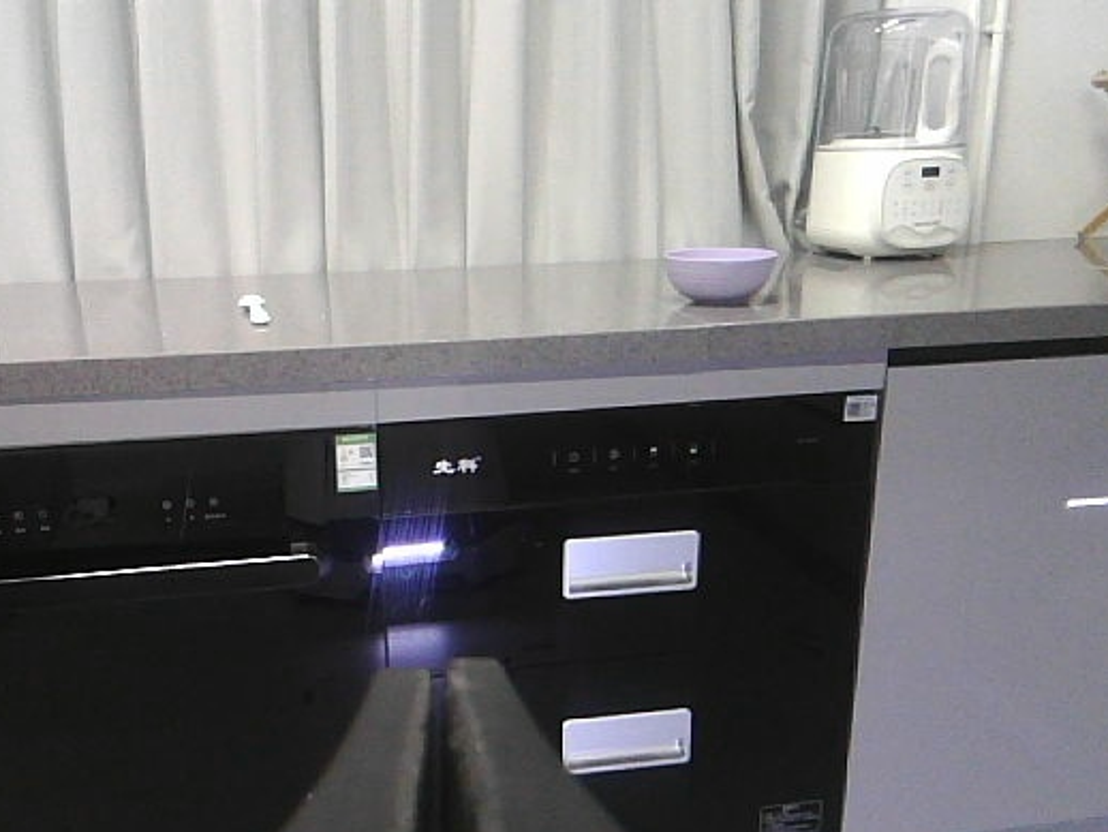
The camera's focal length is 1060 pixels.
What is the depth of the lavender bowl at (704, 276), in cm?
120.8
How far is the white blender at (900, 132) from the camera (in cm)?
160.8
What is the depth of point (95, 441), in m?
1.092
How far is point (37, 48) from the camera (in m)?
1.498
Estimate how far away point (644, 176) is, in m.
1.723
